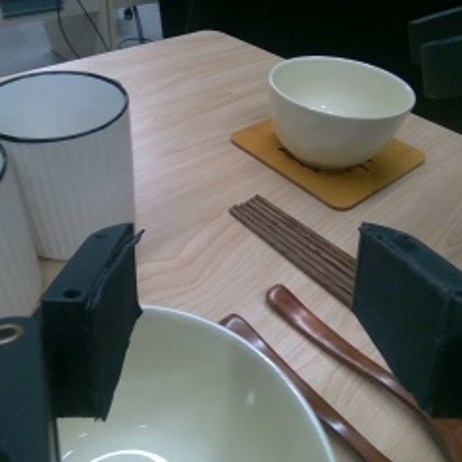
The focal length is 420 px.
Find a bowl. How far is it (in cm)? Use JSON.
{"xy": [341, 102], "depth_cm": 40.3}
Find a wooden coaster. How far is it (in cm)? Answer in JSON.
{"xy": [339, 187], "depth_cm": 35.0}
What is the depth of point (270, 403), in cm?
14.3
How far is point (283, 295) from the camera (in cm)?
25.8
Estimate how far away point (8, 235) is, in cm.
20.0
